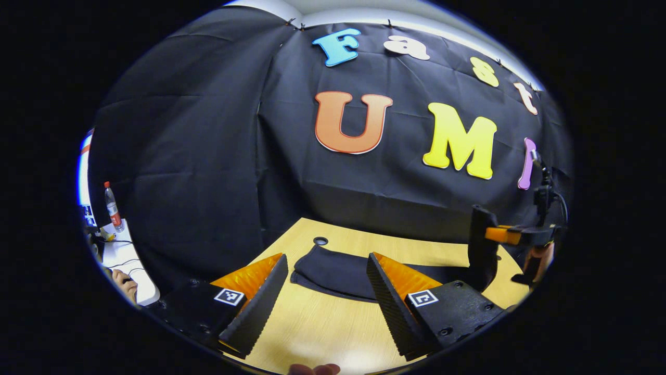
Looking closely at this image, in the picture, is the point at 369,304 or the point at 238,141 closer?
the point at 369,304

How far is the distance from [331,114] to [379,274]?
0.65m

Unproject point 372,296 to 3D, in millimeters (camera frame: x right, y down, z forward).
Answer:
(94, 275, 303)

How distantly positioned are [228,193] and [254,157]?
0.21 metres

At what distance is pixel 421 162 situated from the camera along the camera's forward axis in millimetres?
549

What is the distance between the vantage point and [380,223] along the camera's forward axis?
0.65 meters

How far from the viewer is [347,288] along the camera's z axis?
1.075ft

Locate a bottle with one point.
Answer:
[113,207]

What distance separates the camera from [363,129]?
0.58 meters

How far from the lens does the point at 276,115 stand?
2.040 ft

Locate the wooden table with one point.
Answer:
(322, 328)

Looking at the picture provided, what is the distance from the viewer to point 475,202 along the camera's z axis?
0.51m

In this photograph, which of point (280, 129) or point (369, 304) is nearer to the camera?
point (369, 304)

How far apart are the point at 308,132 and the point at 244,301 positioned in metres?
0.68

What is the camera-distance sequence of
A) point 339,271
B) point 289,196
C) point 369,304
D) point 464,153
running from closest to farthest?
point 369,304 < point 339,271 < point 464,153 < point 289,196

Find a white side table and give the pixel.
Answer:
(124, 260)

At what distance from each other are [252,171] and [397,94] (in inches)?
27.84

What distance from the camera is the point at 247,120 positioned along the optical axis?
0.60 meters

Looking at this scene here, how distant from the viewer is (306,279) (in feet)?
1.14

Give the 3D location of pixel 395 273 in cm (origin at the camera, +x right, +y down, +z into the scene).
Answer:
(4.6, 6.8, 10.1)
